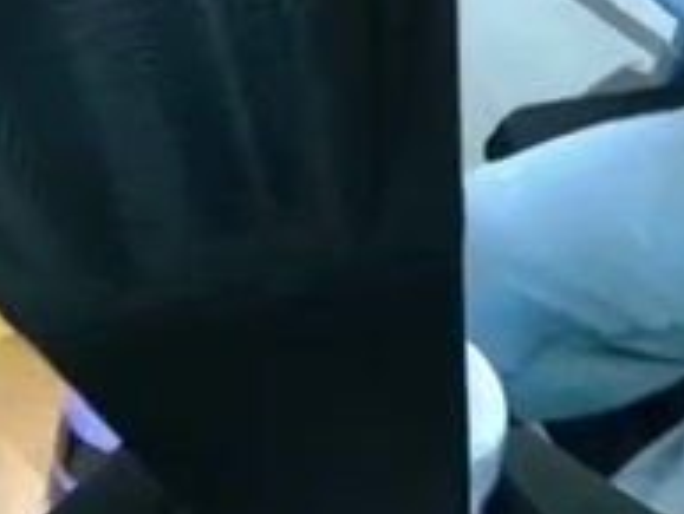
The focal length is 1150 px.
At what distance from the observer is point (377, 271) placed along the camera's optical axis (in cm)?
6.9

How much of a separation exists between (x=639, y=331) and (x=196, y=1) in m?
0.872

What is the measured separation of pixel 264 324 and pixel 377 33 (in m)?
0.020

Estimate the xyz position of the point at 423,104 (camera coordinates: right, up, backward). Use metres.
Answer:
(0.004, 0.008, -0.063)

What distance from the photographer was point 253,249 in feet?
0.226

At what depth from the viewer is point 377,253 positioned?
0.069 metres

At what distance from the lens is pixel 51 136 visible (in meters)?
0.065

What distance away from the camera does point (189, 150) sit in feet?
0.216

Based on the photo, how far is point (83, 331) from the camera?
71 millimetres

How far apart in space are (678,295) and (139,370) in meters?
0.864

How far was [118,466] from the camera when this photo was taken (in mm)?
92

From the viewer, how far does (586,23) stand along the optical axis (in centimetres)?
241.6

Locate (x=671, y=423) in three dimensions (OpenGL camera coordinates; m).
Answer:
(0.257, -0.132, -0.935)

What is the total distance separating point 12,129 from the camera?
0.064 meters

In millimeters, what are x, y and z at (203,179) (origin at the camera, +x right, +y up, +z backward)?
(-8, 5, -67)
